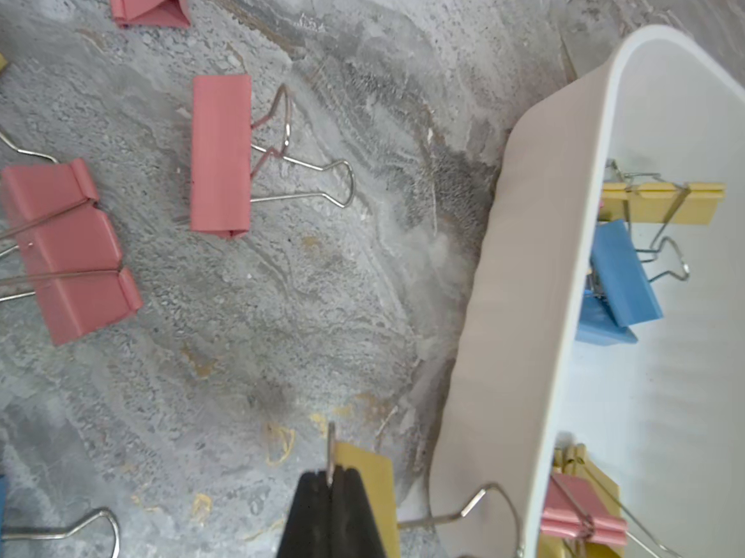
### If the picture were rotated 90 degrees to the left, would the pink clip at x=73, y=242 sit above or below the blue clip at x=614, y=256?
Below.

### If this shot were printed on clear film and looked at from the front, would the pink clip at x=73, y=242 appear on the right or left of the blue clip at x=614, y=256?
Left.

### If the camera's view of one object were obstructed by the other after lining them up, which would be getting obstructed, the pink clip at x=73, y=242 or the blue clip at x=614, y=256?
The blue clip.

### Would the pink clip at x=73, y=242 need a longer hook than the blue clip at x=614, y=256 to pull it in to the camera?
No.

